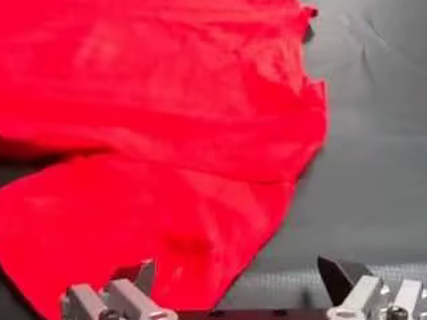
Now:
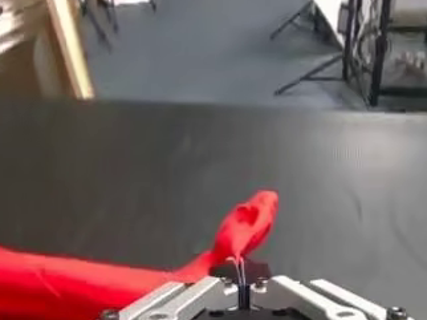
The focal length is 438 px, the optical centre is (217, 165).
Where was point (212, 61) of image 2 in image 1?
out of view
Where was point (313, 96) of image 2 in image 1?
hidden
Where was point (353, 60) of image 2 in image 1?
out of view
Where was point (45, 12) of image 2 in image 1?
out of view
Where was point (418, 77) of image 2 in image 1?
hidden
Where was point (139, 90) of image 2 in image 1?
hidden
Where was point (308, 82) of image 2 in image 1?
hidden
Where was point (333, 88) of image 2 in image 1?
hidden
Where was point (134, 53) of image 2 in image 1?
out of view
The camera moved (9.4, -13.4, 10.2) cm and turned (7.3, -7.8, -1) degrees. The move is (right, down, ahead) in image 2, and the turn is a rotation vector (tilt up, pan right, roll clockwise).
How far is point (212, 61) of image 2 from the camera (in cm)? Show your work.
Match in image 1: out of view, so can't triangulate
Estimated depth ≈ 304.0 cm
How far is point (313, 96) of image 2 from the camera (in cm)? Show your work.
Match in image 1: hidden, so can't triangulate
Estimated depth ≈ 241.9 cm
